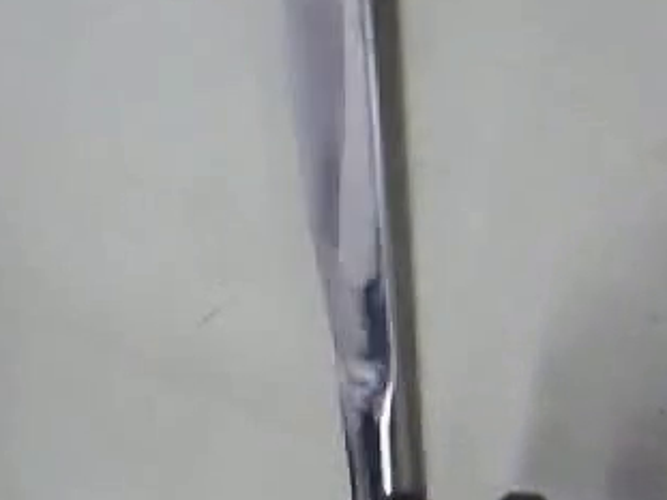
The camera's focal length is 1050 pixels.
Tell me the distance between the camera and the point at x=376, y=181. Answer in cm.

Its depth is about 14.1 cm.

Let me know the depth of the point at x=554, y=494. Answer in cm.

Approximately 13.5 cm.

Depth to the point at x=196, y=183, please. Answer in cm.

It's about 16.5 cm away.

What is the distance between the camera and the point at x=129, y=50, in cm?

I'd say 16.8 cm.

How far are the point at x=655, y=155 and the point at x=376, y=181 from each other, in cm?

It's about 3.9 cm.

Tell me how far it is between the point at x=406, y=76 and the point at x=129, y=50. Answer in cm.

Looks like 5.2 cm.

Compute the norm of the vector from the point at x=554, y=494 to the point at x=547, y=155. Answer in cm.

Straight line: 4.5 cm.

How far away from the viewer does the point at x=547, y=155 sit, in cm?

About 12.5 cm from the camera.

